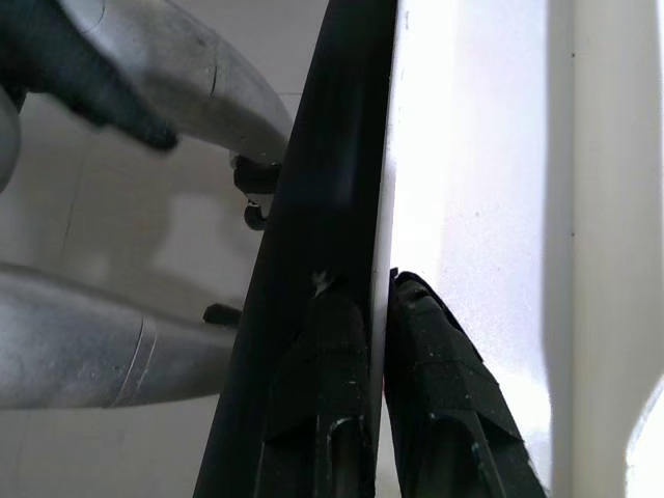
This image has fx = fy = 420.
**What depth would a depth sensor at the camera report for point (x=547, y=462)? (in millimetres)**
About 124 millimetres

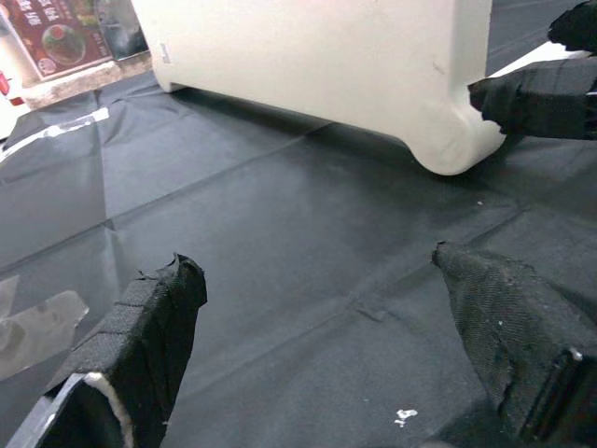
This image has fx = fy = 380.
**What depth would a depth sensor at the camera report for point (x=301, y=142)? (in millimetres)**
About 385 millimetres

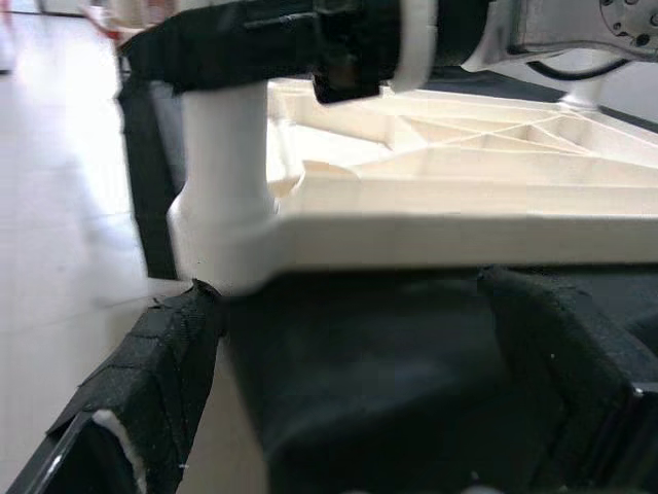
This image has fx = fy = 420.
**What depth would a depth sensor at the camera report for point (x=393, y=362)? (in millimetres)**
About 194 millimetres

